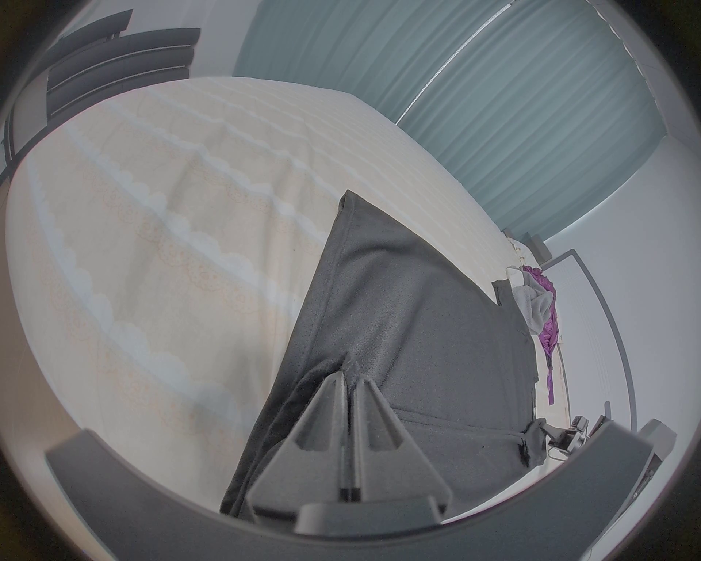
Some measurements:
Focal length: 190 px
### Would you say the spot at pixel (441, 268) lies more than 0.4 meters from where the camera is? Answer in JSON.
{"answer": false}

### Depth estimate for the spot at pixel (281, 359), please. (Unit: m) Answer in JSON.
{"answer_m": 0.11}

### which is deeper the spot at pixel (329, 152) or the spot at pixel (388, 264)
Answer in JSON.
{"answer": "spot at pixel (329, 152)"}

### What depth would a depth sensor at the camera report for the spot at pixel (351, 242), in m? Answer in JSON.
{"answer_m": 0.18}

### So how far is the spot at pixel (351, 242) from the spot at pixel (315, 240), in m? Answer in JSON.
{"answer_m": 0.03}

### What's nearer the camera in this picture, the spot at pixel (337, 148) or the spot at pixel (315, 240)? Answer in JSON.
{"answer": "spot at pixel (315, 240)"}

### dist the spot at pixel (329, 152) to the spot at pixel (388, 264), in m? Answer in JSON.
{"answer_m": 0.21}

